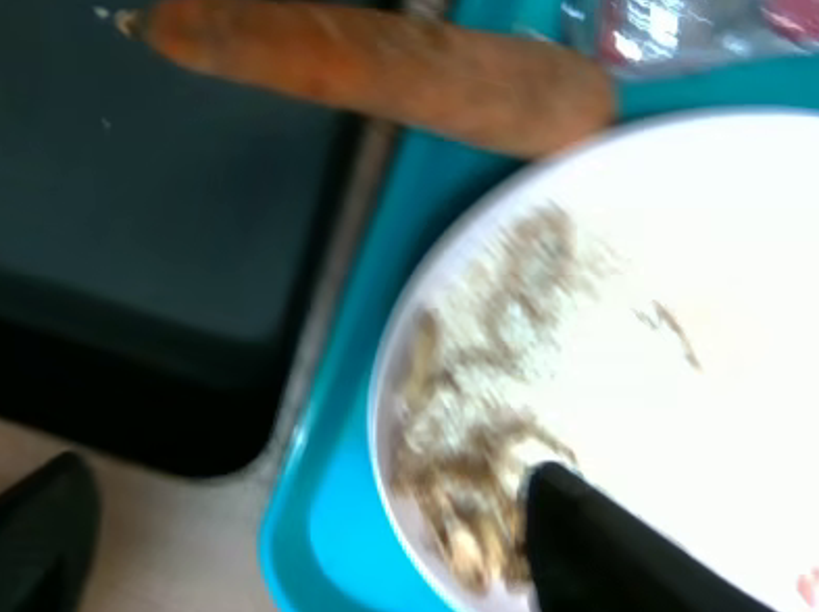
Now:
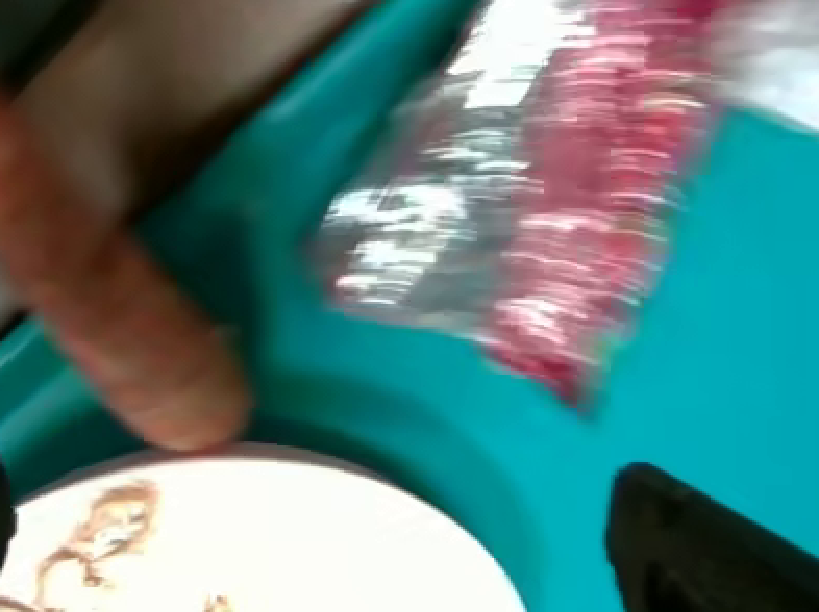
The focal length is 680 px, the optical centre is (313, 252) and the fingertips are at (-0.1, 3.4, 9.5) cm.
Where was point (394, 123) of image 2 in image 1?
out of view
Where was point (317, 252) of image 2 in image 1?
[583, 34]
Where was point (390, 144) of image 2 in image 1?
out of view
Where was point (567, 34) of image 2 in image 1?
out of view
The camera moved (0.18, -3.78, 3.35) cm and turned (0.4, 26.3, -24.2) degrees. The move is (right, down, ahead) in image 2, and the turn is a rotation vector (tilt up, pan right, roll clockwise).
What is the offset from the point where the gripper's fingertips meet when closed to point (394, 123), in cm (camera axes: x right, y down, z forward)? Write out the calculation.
Match in image 1: out of view, so can't triangulate
Estimated depth ≈ 14.9 cm
Right of the camera = (x - centre x) * depth / focal length = (394 - 313) * 14.9 / 680 = 1.8 cm
Down from the camera = (y - centre y) * depth / focal length = (123 - 252) * 14.9 / 680 = -2.8 cm
Offset = (right, down, depth) - fingertips = (1.8, -2.8, 14.9) - (-0.1, 3.4, 9.5) = (1.9, -6.2, 5.4) cm
Would the fingertips close on that exact spot? no
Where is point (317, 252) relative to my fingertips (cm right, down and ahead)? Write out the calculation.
Match in image 1: (583, 34)
Lens distortion: small
Corrected for the turn = (583, 34) rotated by (-0.4, -26.3, 24.2) degrees = (324, 114)
Shift in y = 114 - 252 = -138 px
Pixels from centre = 114 - 252 = -138 px
Depth = (focal length * move down - pixels from centre * move ahead) / shift = (680 * (-3.78) - (-138) * 3.35) / (-138) = (-2570.4 - (-462.3)) / (-138) = -2108.1 / (-138) = 15.3 cm
Right of the camera = (x - centre x) * depth / focal length = (317 - 313) * 15.3 / 680 = 0.1 cm
Down from the camera = (y - centre y) * depth / focal length = (252 - 252) * 15.3 / 680 = 0.0 cm
Offset = (right, down, depth) - fingertips = (0.1, 0.0, 15.3) - (-0.1, 3.4, 9.5) = (0.2, -3.4, 5.8) cm
Would the fingertips close on that exact spot? no
